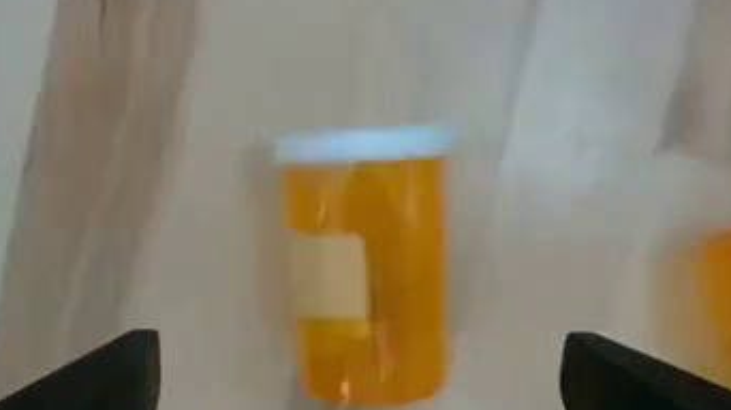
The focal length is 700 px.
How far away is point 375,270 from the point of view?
0.556ft

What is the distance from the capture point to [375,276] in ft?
0.556

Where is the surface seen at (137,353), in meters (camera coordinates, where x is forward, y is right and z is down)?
(0.092, -0.031, 0.020)

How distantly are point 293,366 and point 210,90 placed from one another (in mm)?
84

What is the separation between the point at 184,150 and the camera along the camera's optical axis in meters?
0.197

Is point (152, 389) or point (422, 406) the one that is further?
point (422, 406)

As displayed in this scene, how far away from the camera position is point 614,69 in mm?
208

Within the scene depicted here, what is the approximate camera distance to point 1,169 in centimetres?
19.3

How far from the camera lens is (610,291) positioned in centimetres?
21.0

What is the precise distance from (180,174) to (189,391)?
65 mm

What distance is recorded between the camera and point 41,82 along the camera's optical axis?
7.60 inches

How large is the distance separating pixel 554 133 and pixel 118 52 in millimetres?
128

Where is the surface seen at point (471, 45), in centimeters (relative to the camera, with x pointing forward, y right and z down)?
(20.4, 3.0, -4.5)

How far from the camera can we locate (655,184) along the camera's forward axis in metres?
0.210

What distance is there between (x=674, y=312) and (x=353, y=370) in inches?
4.04

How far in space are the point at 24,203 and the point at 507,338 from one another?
5.82 inches

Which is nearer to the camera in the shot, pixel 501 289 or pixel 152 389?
pixel 152 389

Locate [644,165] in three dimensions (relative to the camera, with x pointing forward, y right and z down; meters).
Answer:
(0.210, 0.080, -0.011)

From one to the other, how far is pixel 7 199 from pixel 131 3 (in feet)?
0.222

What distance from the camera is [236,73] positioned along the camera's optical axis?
19.8 centimetres

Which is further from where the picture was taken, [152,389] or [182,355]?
[182,355]
